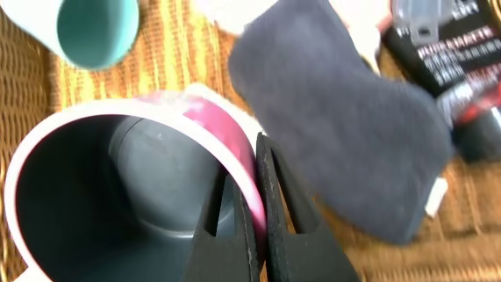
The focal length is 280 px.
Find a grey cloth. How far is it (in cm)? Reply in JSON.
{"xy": [341, 114], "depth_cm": 16.8}
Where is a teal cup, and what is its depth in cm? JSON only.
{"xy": [97, 32], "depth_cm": 25.9}
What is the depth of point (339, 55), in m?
0.17
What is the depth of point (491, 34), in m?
0.18
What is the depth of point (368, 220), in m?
0.19
